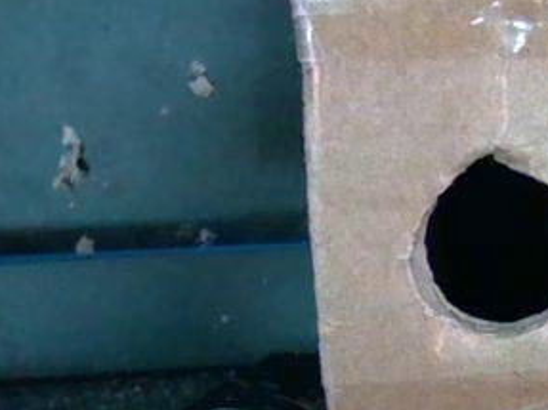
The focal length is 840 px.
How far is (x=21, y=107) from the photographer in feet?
0.84

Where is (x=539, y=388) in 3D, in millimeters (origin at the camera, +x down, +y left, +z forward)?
(21, -31, 93)

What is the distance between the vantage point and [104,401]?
0.823ft

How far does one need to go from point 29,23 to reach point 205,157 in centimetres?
5.6

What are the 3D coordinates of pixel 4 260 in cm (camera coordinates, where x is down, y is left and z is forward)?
(1.7, 7.4, 26.1)

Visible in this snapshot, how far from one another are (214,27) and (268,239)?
0.06 metres

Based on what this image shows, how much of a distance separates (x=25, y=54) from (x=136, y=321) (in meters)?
0.08

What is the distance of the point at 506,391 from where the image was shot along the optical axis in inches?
3.70

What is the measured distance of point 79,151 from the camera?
0.26 metres

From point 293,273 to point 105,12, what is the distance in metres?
0.09

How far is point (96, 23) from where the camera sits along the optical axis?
247mm

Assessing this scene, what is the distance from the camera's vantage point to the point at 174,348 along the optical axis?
0.863 feet

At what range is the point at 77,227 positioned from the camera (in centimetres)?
26.2

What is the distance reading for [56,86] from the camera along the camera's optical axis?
0.25 meters
